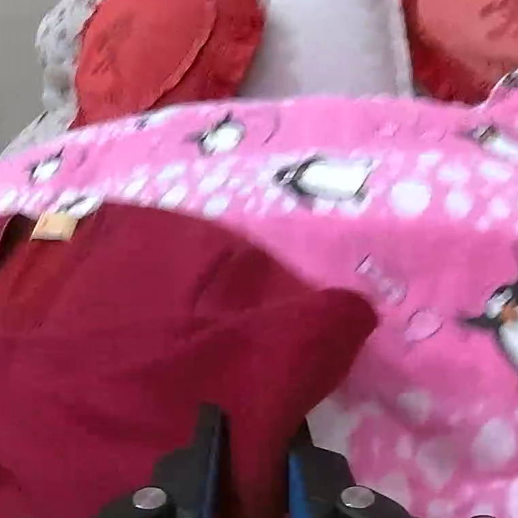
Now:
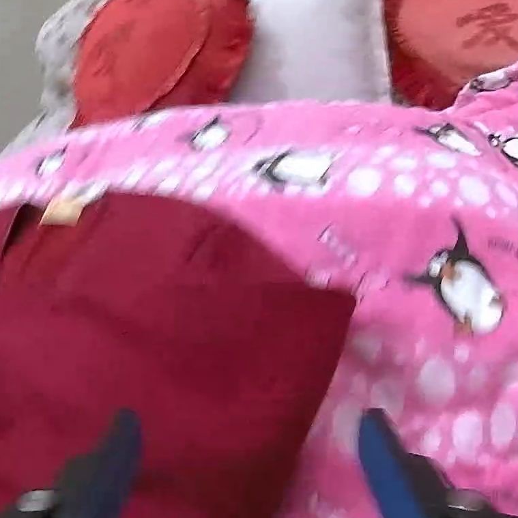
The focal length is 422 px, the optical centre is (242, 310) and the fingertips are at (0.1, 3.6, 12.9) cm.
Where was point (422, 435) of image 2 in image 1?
[473, 504]
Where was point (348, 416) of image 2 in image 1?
[391, 485]
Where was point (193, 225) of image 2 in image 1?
[206, 247]
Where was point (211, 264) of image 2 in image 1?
[230, 298]
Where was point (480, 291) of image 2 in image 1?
out of view
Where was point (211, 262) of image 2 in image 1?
[230, 295]
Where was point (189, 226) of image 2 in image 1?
[202, 248]
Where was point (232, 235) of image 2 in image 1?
[253, 261]
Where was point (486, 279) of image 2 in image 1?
out of view
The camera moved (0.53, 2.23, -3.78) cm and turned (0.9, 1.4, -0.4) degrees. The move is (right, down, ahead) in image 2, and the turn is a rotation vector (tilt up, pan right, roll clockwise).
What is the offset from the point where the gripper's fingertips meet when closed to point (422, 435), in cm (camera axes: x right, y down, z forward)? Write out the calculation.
Same point in image 1: (473, 504)
Lens distortion: too large to triangulate
Depth by eye ≈ 17.2 cm
Right of the camera ≈ 8.1 cm
Down from the camera ≈ 5.7 cm
From the fingertips = (right, down, depth) − fingertips = (8.1, 5.7, 17.2) − (0.1, 3.6, 12.9) = (8.0, 2.1, 4.3) cm
Would closing now pinch that exact spot? no
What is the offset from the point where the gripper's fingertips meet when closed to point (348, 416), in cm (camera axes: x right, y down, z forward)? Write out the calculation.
Same point in image 1: (391, 485)
Lens distortion: too large to triangulate
Depth by eye ≈ 17.3 cm
Right of the camera ≈ 4.5 cm
Down from the camera ≈ 4.6 cm
From the fingertips = (right, down, depth) − fingertips = (4.5, 4.6, 17.3) − (0.1, 3.6, 12.9) = (4.4, 1.0, 4.4) cm
Would closing now pinch that exact spot? no
